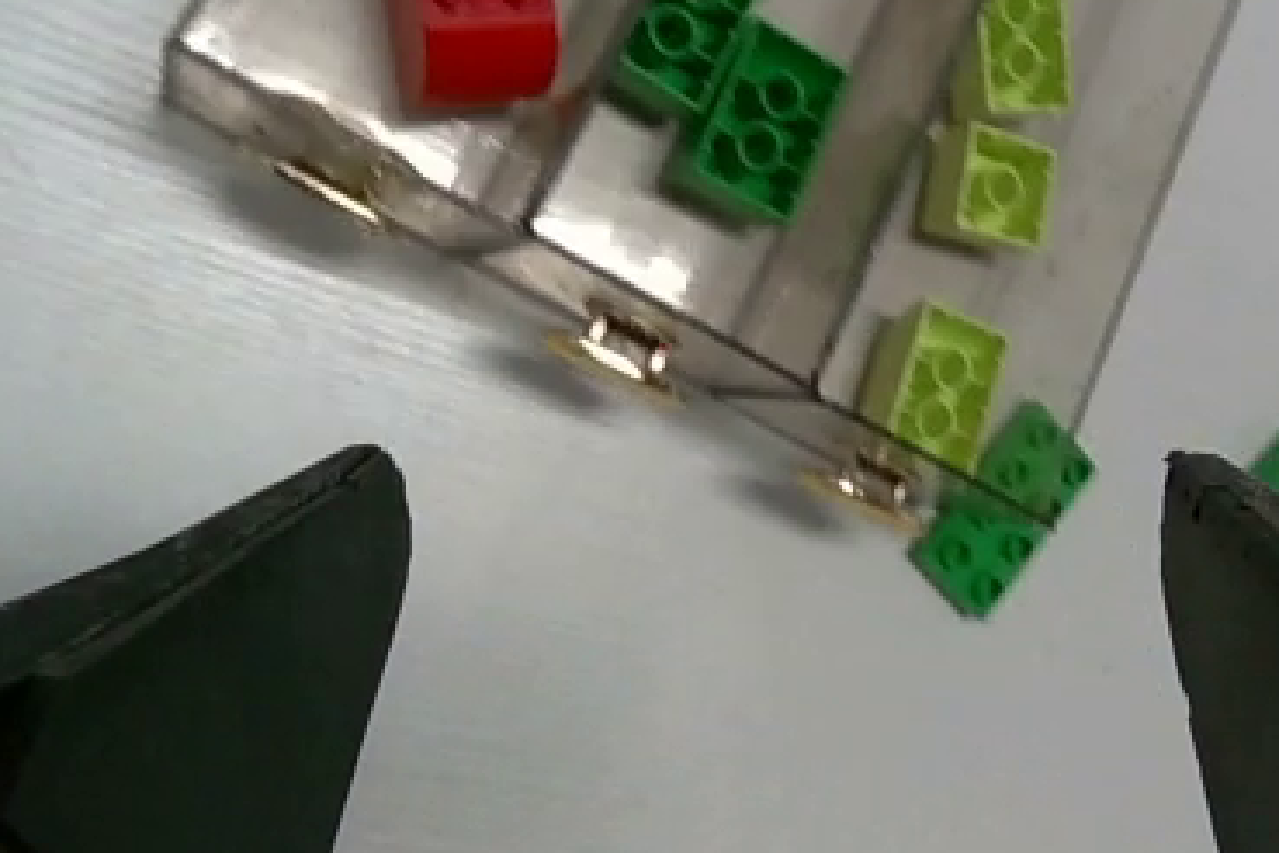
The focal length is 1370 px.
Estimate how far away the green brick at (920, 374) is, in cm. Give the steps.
Real size ~ 3.7 cm
Opposite edges: (876, 354), (989, 406)
Size in pixels = sqrt((989 - 876)**2 + (406 - 354)**2) = 124 px
Distance = focal length * real size / size in pixels = 1370 * 3.7 / 124 = 40.9 cm
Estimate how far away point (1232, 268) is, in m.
0.48
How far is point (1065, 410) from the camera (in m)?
0.37
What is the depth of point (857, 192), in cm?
35.9
